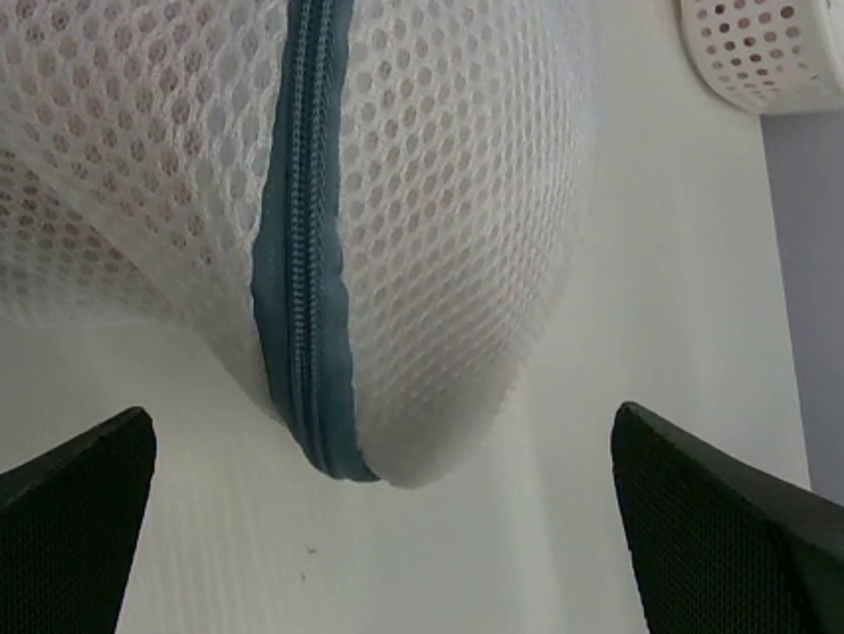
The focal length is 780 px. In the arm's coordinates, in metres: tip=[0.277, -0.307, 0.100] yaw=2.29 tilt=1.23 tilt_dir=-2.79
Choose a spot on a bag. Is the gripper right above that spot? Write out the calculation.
Bag: at (260, 96)
Where the gripper would land: (374, 423)
Offset right in the picture ≈ -0.051 m
Offset up in the picture ≈ 0.037 m
Picture right, in the arm's axes = (cos(yaw), sin(yaw)) = (cos(2.29), sin(2.29)) = (-0.659, 0.752)
Picture up, in the arm's axes = (-sin(yaw), cos(yaw)) = (-0.752, -0.659)
Move = offset right * picture right + offset up * picture up = -0.051 * (-0.659, 0.752) + 0.037 * (-0.752, -0.659) = (0.006, -0.063) m
New position = tip + move = (0.277, -0.307) + (0.006, -0.063) = (0.283, -0.370) m
Length of the move = sqrt(0.006^2 + (-0.063)^2) = 0.063 m
Lined up (within 0.02 m)? 0.063 >= 0.02, so no
